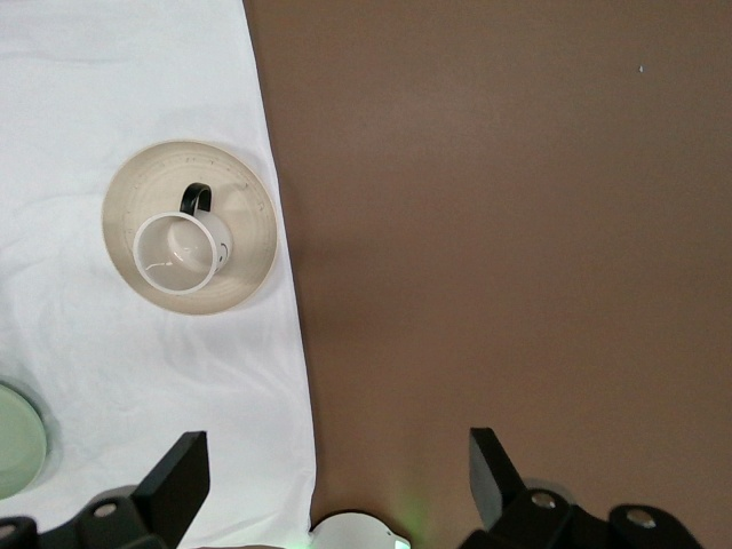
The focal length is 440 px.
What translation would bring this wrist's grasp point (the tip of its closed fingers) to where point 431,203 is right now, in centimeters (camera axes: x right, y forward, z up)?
(9.5, 42.7, 15.7)

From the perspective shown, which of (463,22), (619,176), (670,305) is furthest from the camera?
(670,305)

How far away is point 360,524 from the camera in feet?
2.230

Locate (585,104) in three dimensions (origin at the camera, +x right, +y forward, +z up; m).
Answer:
(0.278, 0.564, 0.221)

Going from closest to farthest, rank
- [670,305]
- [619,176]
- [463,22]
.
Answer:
[463,22] → [619,176] → [670,305]

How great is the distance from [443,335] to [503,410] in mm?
153

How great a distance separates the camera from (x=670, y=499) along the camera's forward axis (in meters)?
0.701

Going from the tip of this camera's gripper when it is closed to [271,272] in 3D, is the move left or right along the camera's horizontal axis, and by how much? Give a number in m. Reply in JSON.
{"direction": "left", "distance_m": 0.121}

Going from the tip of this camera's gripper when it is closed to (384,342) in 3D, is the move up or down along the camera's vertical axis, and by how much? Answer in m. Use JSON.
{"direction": "down", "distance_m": 0.035}

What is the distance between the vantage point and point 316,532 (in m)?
0.684

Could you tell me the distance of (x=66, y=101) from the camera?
21.69 inches

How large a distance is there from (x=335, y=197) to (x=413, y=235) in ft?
0.380

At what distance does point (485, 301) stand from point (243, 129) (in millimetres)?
397

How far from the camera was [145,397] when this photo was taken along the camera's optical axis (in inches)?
25.31

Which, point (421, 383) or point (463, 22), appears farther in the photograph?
point (421, 383)

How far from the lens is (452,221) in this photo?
23.47 inches

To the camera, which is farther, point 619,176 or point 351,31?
point 619,176

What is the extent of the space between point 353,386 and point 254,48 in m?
0.471

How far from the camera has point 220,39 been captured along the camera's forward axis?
53.6 centimetres

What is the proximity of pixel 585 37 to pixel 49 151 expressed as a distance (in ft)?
2.280

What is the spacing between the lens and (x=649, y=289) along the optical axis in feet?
2.038

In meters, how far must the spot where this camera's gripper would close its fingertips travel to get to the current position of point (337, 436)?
0.538

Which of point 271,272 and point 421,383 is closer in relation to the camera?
point 271,272

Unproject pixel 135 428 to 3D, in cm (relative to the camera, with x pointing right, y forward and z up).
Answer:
(-34.7, 65.4, -22.7)

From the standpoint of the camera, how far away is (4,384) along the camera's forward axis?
0.635 metres

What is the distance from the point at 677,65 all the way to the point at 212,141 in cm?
59.8

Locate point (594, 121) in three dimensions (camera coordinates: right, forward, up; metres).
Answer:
(0.292, 0.569, 0.200)
